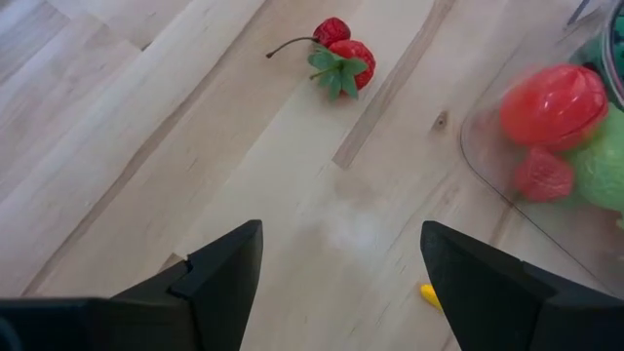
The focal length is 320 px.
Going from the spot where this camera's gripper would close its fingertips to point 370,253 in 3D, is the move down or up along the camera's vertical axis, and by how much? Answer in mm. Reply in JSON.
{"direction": "down", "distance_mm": 26}

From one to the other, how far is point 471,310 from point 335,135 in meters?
0.138

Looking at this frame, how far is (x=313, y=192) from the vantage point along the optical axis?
0.629ft

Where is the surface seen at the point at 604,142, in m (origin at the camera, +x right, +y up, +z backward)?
(0.170, 0.021, -0.184)

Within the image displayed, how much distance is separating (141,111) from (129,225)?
6.6 cm

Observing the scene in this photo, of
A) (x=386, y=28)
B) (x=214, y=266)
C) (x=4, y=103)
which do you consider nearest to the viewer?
(x=214, y=266)

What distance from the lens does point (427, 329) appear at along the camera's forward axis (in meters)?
0.188

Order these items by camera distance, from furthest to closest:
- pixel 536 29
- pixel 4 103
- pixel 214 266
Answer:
1. pixel 536 29
2. pixel 4 103
3. pixel 214 266

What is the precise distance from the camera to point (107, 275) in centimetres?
16.7

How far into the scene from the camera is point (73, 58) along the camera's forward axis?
183mm

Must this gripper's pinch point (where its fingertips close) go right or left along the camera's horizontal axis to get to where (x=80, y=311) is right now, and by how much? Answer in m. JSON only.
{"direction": "left", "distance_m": 0.036}

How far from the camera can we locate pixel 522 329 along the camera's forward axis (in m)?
0.062

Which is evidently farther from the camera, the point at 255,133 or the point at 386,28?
the point at 386,28

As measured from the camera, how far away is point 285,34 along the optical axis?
0.678 feet

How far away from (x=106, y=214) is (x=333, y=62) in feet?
0.498

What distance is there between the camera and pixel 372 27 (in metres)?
0.218

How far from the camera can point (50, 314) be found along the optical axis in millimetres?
34

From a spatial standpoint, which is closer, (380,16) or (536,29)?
(380,16)

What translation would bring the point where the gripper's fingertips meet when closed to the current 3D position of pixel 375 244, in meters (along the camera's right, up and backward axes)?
(0.027, -0.021, -0.083)

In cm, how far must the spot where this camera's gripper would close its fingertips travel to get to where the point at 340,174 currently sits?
9.0

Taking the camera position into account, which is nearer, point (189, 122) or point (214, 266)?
point (214, 266)

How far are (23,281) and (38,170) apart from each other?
5.8 cm

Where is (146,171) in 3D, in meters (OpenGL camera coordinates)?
(-0.096, 0.004, -0.179)

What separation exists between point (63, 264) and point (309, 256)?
131 millimetres

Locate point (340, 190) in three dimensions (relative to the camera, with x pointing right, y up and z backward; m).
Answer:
(0.016, -0.007, -0.195)

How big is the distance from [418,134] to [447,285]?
0.138 metres

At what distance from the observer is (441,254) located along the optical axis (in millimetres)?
92
